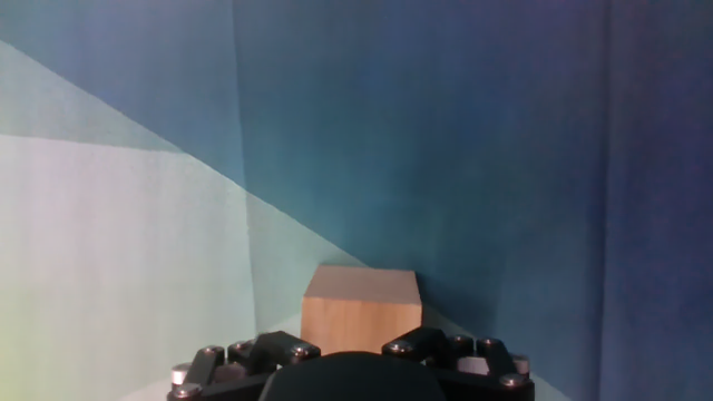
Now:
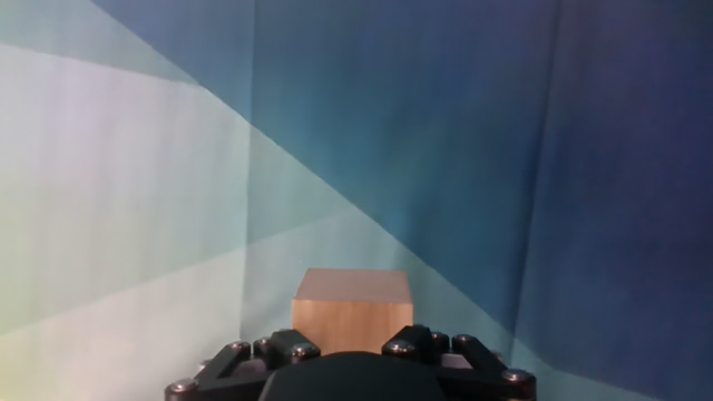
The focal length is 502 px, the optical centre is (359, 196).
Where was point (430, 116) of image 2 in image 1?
[460, 157]
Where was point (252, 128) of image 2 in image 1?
[249, 195]
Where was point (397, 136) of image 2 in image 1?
[422, 186]
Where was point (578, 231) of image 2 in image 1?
[665, 279]
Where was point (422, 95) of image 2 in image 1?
[448, 133]
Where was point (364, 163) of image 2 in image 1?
[386, 222]
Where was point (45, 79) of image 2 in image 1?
[12, 165]
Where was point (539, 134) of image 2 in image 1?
[601, 164]
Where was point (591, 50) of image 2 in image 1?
[655, 54]
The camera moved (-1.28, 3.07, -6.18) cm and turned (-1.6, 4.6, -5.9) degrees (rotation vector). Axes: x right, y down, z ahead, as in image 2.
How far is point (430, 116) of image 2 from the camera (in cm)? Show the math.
Match in image 1: (460, 157)
Lens distortion: small
With the camera's turn undone = (460, 157) rotated by (1.6, -4.6, 5.9) degrees = (423, 152)
Disparity in y = 152 - 116 = 36 px
Pixels from centre = 152 - 196 = -44 px
Depth = (focal length * move down - pixels from centre * move ahead) / disparity = (502 * 3.07 - (-44) * (-6.18)) / 36 = (1541.14 - 271.92) / 36 = 1269.22 / 36 = 35.3 cm
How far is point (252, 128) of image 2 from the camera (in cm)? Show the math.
Match in image 1: (249, 195)
Lens distortion: small
With the camera's turn undone = (249, 195) rotated by (1.6, -4.6, 5.9) degrees = (207, 167)
Disparity in x = 207 - 252 = -45 px
Pixels from centre = 207 - 359 = -152 px
Depth = (focal length * move right - pixels from centre * move ahead) / disparity = (502 * (-1.28) - (-152) * (-6.18)) / (-45) = (-642.56 - 939.36) / (-45) = -1581.92 / (-45) = 35.2 cm
